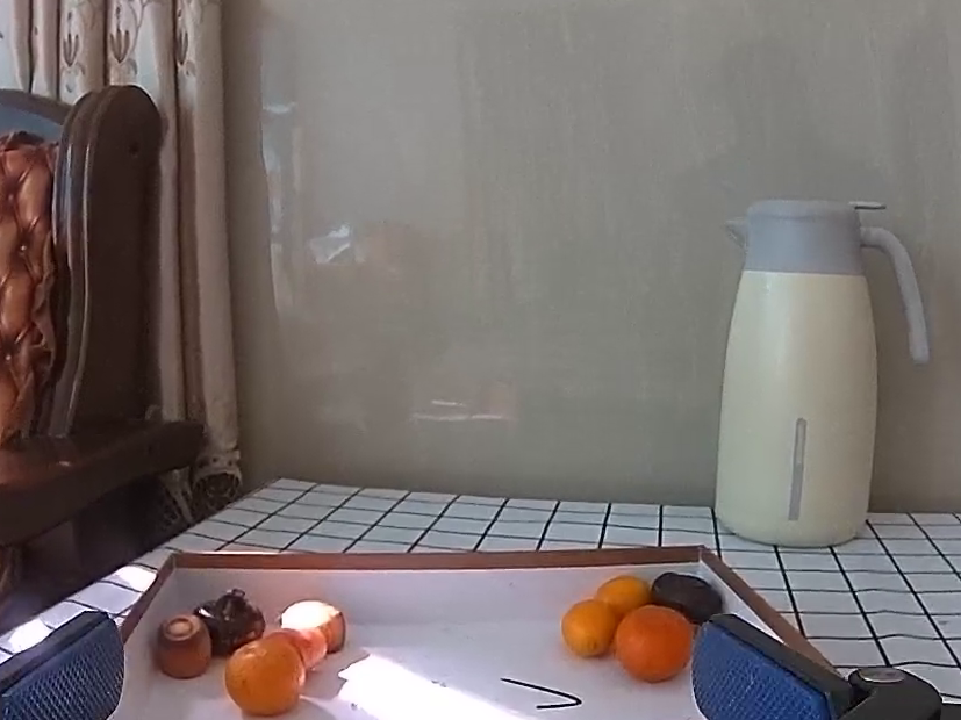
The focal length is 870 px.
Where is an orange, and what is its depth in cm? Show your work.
Position in the image: (653, 639)
Endpoints: (641, 680), (666, 607)
Size in the image = sqrt((666 - 641)^2 + (680 - 607)^2) = 77 px
Physical size: about 4.1 cm
Distance from the camera = focal length * physical size / size in the image = 870 * 4.1 / 77 = 46.3 cm
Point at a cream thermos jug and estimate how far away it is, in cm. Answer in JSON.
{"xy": [795, 461], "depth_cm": 62.7}
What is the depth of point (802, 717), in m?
0.099
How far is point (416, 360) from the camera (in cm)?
86.0
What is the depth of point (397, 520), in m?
0.744
